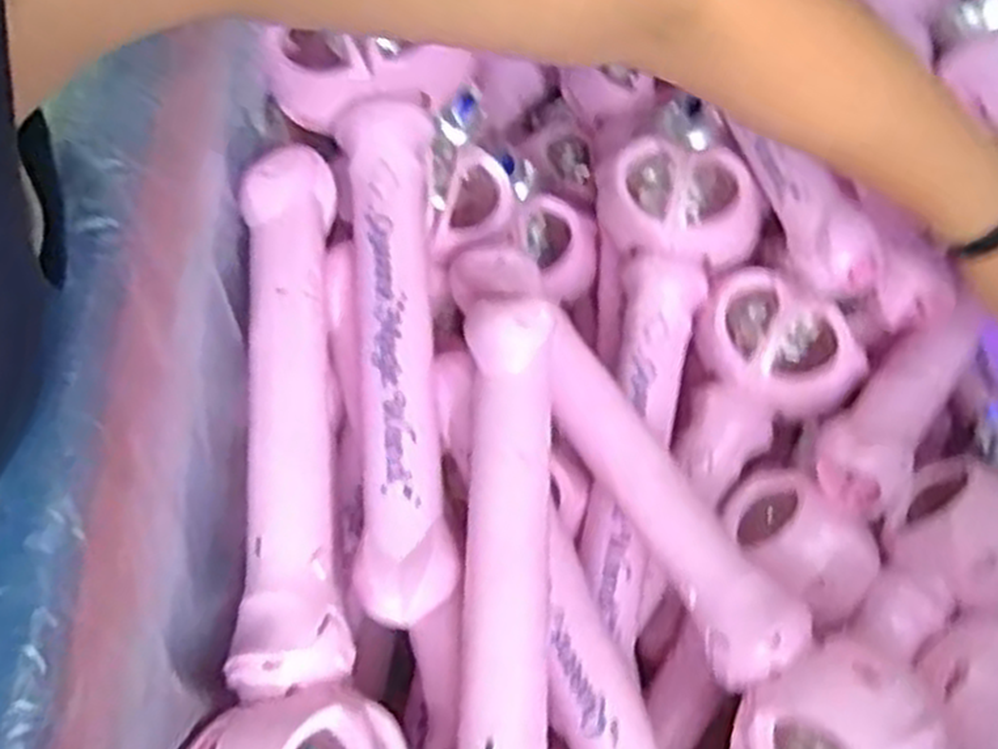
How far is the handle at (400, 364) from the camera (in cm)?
47.6
